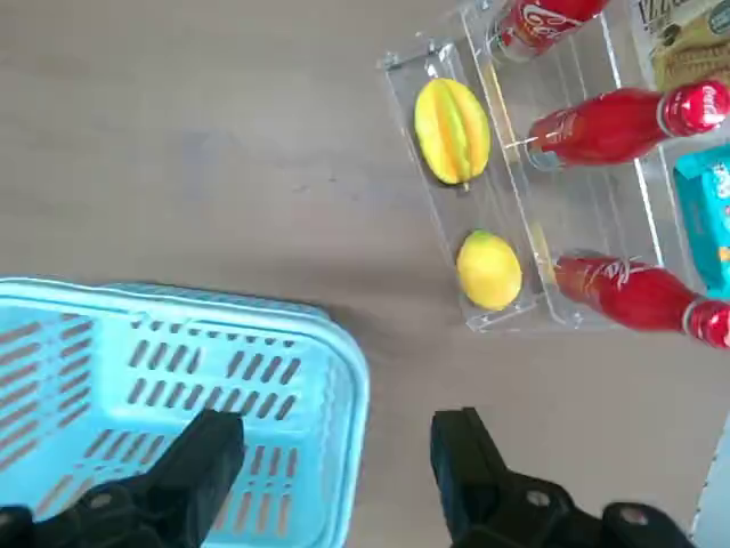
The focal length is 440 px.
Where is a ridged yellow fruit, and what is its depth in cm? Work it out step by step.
Position in the image: (451, 129)
Endpoints: (452, 79), (452, 184)
Apparent span = 184 − 79 = 105 px
True span ≈ 10.1 cm
Distance from the camera = focal length × true span ÷ apparent span = 440 × 10.1 ÷ 105 = 42.3 cm
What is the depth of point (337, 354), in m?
0.335
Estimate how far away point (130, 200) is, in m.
0.478
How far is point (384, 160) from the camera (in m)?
0.486
